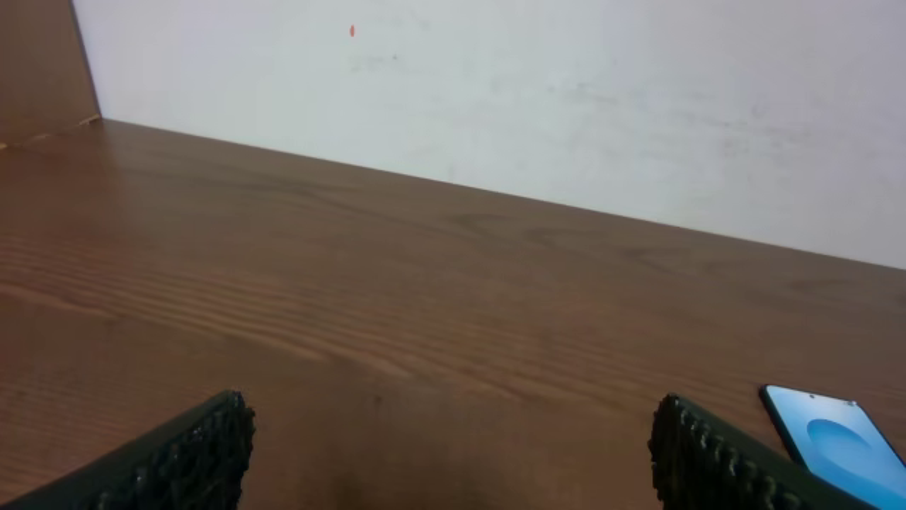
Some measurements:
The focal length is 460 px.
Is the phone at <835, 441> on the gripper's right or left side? Right, that's it.
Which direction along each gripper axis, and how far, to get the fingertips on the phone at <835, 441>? The gripper should go 26.5 cm to the right, 18.4 cm down and 15.8 cm forward.
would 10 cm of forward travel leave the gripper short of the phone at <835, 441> Yes
